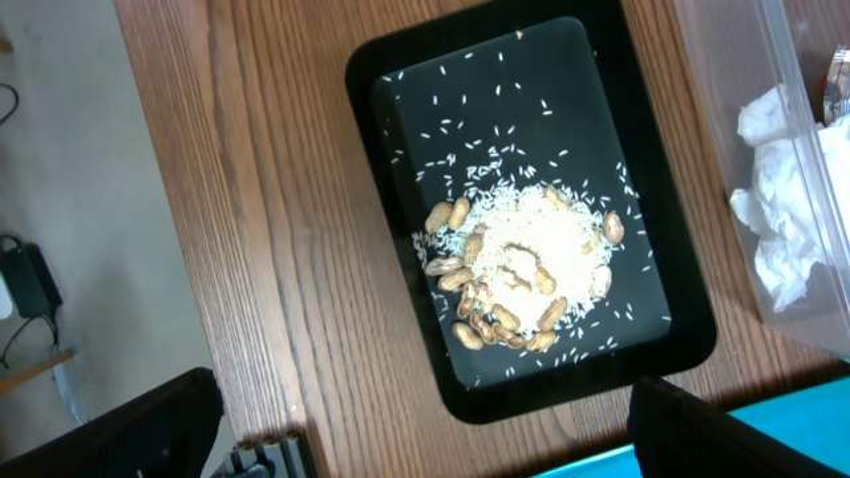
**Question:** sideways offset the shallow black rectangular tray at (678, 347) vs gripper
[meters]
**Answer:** For the shallow black rectangular tray at (678, 347): 0.183 m right.

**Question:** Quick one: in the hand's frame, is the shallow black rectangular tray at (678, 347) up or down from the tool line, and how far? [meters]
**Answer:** The TCP, moving up or down in the tool frame to center on the shallow black rectangular tray at (678, 347), needs to go 0.135 m down.

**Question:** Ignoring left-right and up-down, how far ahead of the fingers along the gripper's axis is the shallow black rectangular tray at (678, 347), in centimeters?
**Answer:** 17.5 cm along the approach axis.

